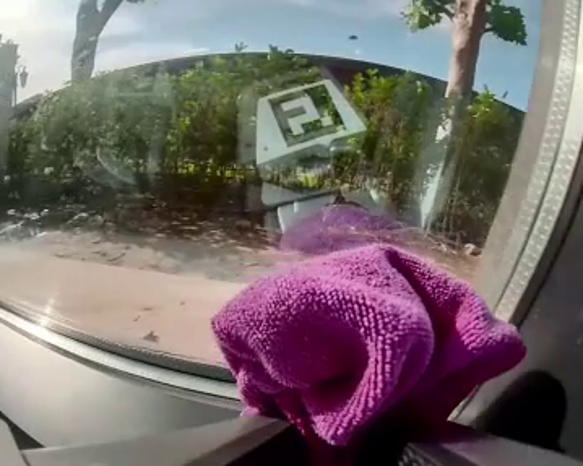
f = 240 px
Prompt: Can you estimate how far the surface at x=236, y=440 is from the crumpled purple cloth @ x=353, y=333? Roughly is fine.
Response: About 5 centimeters

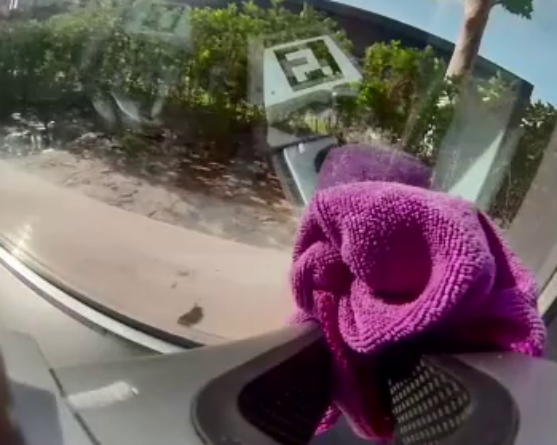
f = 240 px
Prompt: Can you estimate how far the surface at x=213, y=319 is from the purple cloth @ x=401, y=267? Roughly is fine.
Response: About 31 centimeters

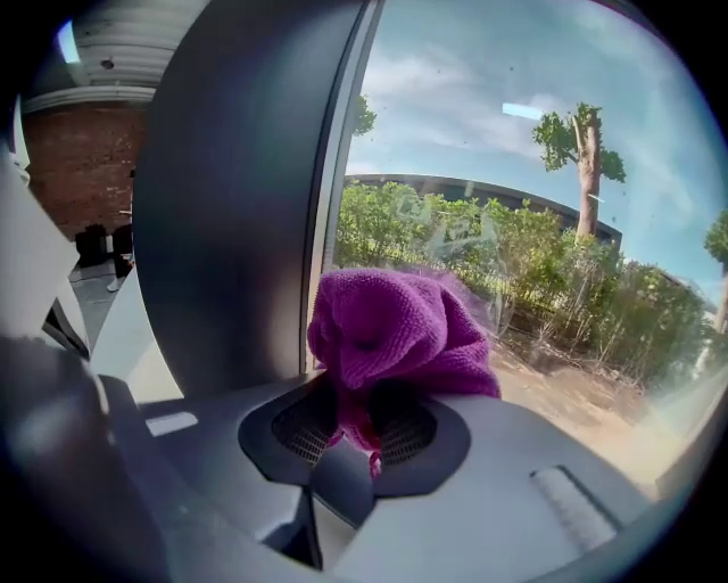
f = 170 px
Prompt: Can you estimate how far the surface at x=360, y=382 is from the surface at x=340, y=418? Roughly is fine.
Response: About 4 centimeters

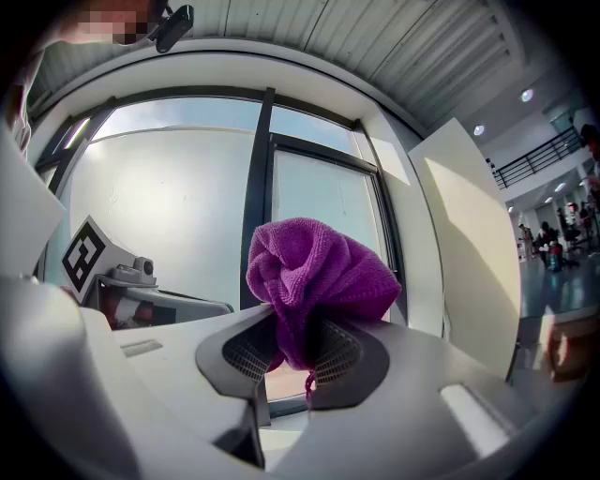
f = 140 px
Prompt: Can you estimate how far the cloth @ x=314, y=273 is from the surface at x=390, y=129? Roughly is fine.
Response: About 142 centimeters

